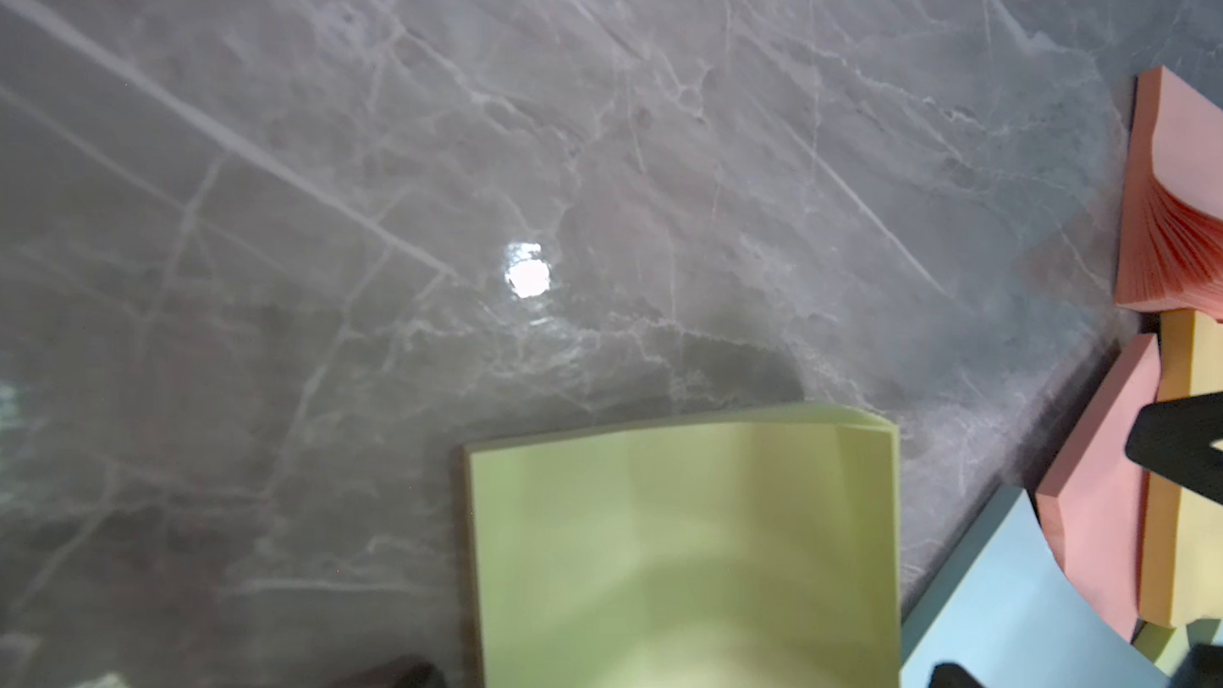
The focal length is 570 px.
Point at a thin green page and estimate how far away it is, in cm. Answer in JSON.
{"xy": [631, 669], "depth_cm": 10.4}
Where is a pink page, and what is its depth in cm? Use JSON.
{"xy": [1093, 486], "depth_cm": 18.4}
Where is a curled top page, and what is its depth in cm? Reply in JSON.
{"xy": [1195, 261], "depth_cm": 18.3}
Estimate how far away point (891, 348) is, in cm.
14.8
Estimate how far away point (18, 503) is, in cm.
7.2
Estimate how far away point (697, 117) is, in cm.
11.6
